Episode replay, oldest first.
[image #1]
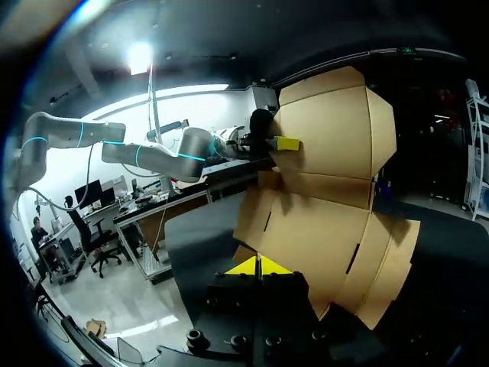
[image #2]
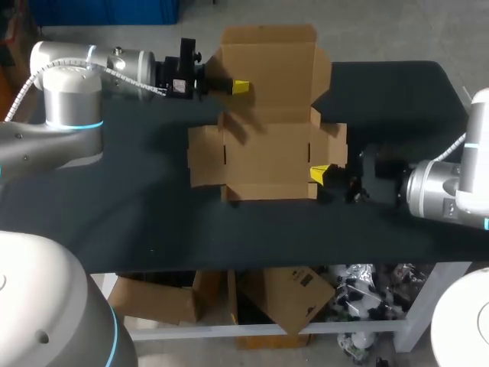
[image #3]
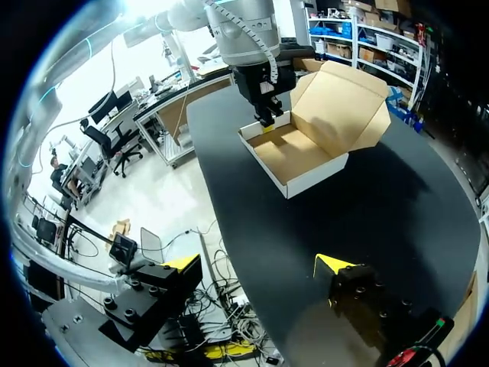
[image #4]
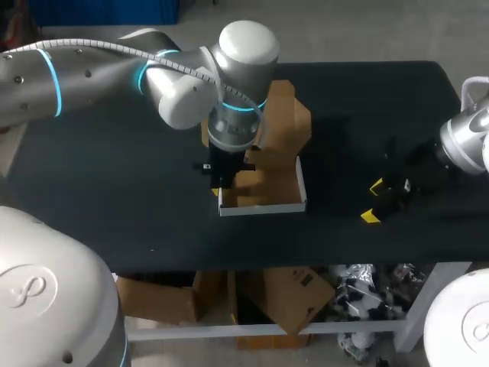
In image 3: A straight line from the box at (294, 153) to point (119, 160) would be 265 cm long.
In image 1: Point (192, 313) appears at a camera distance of 21 cm.
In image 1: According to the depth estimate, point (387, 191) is 184 cm from the camera.
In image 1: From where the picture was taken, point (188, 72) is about 248 cm away.
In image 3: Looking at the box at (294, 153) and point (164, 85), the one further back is point (164, 85).
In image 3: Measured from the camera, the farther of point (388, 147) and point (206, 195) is point (206, 195).
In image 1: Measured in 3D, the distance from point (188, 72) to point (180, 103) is 75 cm.
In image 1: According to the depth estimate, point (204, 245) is 43 cm from the camera.
